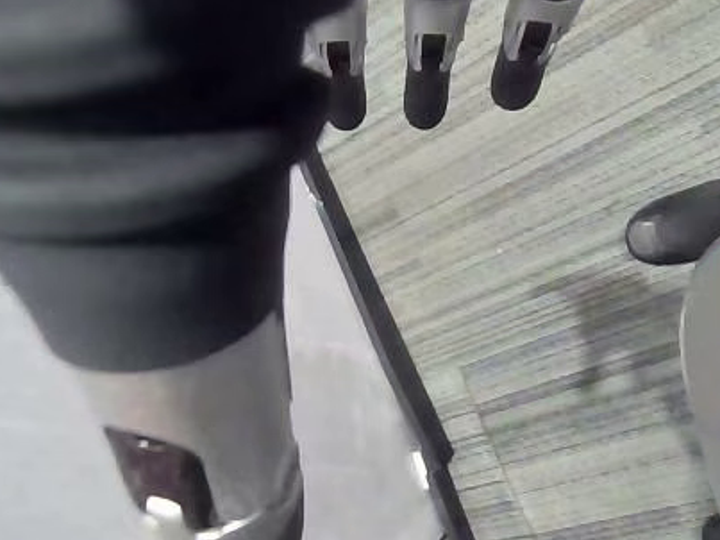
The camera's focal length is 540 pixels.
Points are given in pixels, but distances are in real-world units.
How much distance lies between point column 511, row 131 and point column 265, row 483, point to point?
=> 24.4 inches
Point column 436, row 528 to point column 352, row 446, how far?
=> 6.7 inches
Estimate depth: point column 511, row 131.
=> 24.8 inches
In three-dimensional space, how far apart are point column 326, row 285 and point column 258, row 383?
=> 23.4 inches
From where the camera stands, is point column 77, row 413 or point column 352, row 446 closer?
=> point column 77, row 413
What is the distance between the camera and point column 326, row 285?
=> 25.9 inches
